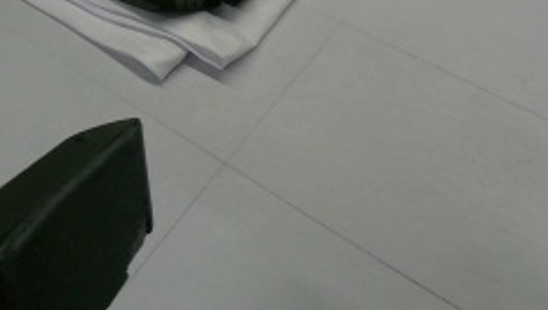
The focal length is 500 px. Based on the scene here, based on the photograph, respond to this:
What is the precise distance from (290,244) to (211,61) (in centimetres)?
9.3

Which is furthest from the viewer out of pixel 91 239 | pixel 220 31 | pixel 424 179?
pixel 220 31

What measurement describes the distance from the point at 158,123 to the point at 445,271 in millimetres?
138

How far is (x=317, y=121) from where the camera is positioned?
0.224 metres

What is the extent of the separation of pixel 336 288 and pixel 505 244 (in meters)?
0.068

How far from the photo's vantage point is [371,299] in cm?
18.8

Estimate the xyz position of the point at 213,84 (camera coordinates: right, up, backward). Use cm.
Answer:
(-2.7, 3.4, -24.0)

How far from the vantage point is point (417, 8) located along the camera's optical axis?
0.803 ft

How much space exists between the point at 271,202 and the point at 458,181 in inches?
3.06

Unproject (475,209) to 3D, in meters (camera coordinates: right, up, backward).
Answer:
(0.081, -0.022, -0.197)

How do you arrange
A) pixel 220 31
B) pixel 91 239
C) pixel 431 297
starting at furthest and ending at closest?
pixel 220 31 → pixel 431 297 → pixel 91 239

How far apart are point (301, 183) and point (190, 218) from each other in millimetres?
47

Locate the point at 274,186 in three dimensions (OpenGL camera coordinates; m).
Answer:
(0.001, -0.013, -0.214)

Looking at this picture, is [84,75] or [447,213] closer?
[447,213]

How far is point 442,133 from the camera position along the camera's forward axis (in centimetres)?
21.3

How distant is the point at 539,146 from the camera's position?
0.669ft

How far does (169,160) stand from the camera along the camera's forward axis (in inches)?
8.87

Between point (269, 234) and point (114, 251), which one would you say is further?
point (269, 234)

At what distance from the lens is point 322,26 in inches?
9.72

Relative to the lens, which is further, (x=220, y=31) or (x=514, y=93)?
(x=220, y=31)

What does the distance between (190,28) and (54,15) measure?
8.0 cm

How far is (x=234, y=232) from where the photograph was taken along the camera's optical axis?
0.680ft

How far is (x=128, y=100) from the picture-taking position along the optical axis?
0.242 m
